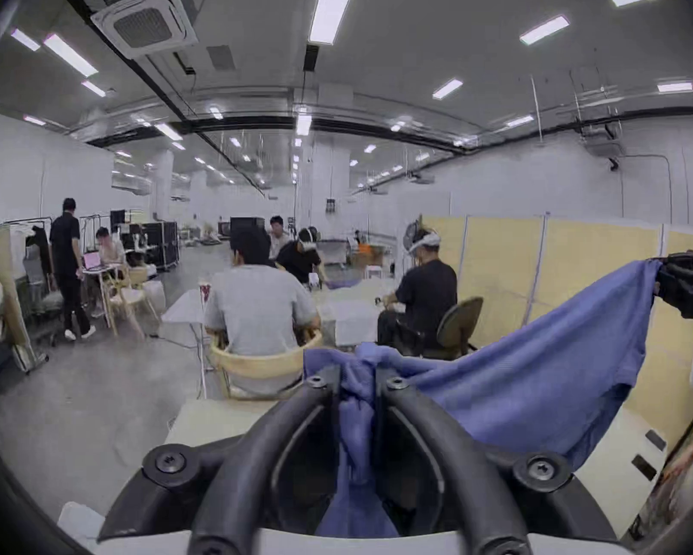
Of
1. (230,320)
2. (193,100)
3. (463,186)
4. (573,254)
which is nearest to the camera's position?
(230,320)

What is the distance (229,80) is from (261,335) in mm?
7138

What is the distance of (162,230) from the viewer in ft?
15.771

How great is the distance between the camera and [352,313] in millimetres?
2065

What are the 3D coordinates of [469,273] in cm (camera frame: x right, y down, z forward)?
(129.9, -3.2, 236.7)

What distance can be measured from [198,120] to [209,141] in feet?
4.246

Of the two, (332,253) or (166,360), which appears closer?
(166,360)

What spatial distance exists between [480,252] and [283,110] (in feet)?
18.873

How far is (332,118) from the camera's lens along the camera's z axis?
5625 millimetres

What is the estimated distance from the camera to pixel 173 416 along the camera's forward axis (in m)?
1.251

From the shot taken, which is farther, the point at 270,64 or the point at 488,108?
the point at 488,108

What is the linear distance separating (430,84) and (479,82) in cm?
136.4

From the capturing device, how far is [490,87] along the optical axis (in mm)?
4413

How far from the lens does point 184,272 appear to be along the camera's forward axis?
523.6 centimetres

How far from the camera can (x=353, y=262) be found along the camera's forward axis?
6.536m

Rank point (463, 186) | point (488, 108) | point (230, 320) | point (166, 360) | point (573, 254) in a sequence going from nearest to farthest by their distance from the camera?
point (230, 320) → point (573, 254) → point (166, 360) → point (488, 108) → point (463, 186)

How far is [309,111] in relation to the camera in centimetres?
549.6

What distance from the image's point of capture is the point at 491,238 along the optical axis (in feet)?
6.745

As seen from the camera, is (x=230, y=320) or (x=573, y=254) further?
(x=573, y=254)

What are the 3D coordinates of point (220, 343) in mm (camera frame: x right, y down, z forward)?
(-613, 326, 1067)

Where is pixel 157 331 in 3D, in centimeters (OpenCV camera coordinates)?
(-227.0, 67.9, 234.5)

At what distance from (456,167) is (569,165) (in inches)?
171.02

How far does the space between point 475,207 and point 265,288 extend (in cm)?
846.1
